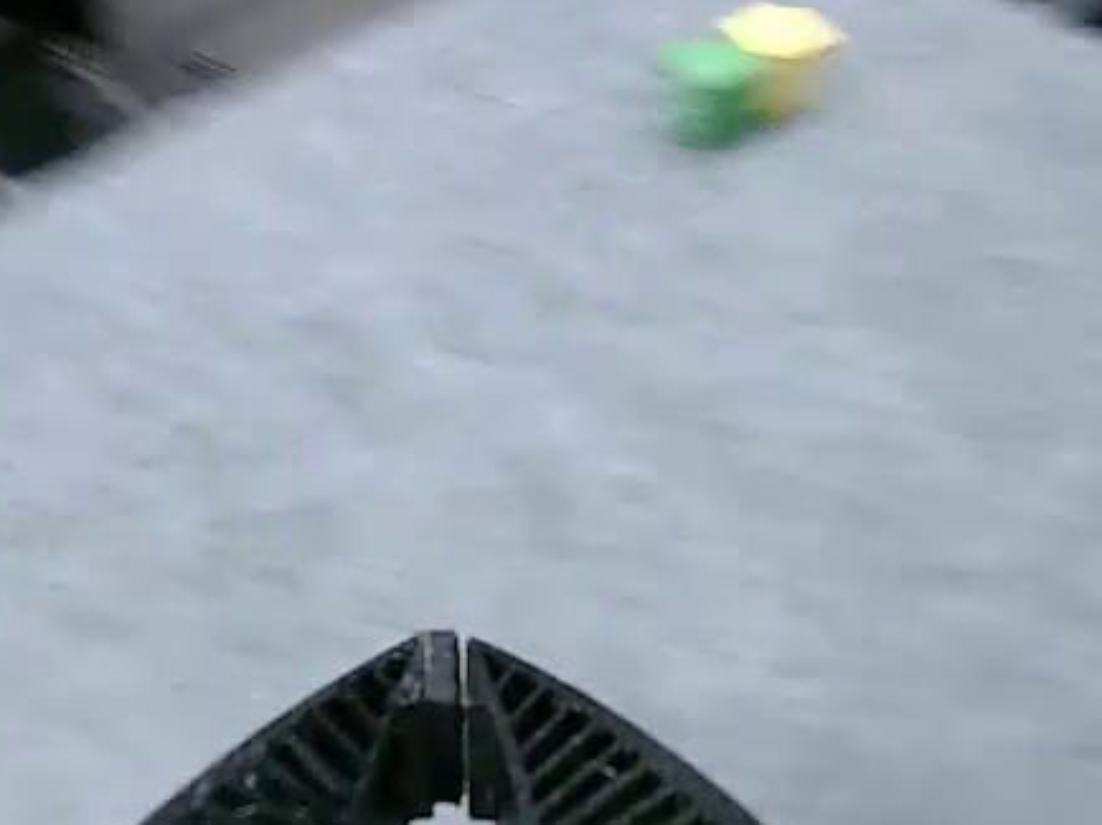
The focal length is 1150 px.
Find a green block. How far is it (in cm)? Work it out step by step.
Position in the image: (714, 74)
Opposite edges: (712, 39), (712, 145)
Size in the image = 145 - 39 = 106 px
True size: about 3.9 cm
Distance from the camera = focal length * true size / size in the image = 1150 * 3.9 / 106 = 42.3 cm
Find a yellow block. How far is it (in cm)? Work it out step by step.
Position in the image: (785, 36)
Opposite edges: (765, 3), (814, 88)
Size in the image = sqrt((814 - 765)^2 + (88 - 3)^2) = 98 px
True size: about 3.6 cm
Distance from the camera = focal length * true size / size in the image = 1150 * 3.6 / 98 = 42.2 cm
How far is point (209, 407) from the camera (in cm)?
36.0
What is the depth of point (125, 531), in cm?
34.1
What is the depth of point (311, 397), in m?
0.357
